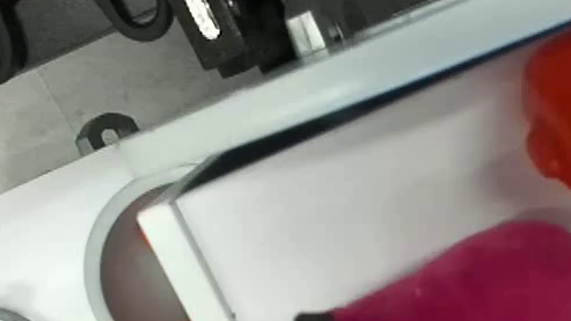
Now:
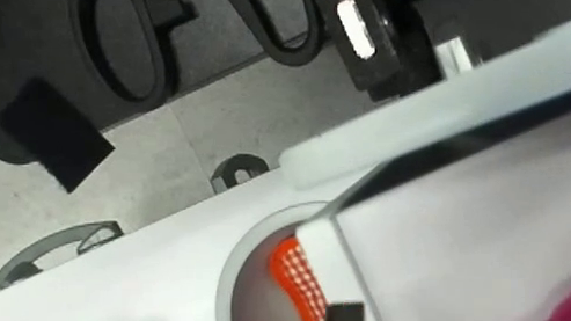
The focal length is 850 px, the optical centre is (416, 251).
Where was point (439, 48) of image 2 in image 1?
[291, 21]
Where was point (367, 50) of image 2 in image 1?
[212, 31]
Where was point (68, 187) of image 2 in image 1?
out of view
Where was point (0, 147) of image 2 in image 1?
out of view
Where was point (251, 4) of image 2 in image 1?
out of view
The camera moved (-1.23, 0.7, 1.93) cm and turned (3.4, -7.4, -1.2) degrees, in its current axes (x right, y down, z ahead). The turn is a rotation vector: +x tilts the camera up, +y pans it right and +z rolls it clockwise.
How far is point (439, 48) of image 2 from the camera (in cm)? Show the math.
Match in image 1: (291, 21)
Lens distortion: small
With the camera's turn undone = (291, 21) rotated by (-3.4, 7.4, 1.2) degrees = (407, 75)
Shift in x = 407 - 439 = -32 px
Pixels from centre = 407 - 416 = -9 px
Depth = (focal length * move right - pixels from centre * move ahead) / shift = (850 * (-1.23) - (-9) * 1.93) / (-32) = (-1045.5 - (-17.37)) / (-32) = -1028.13 / (-32) = 32.1 cm
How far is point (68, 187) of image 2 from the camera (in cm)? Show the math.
Match in image 1: out of view, so can't triangulate
Depth by eye: about 32.5 cm
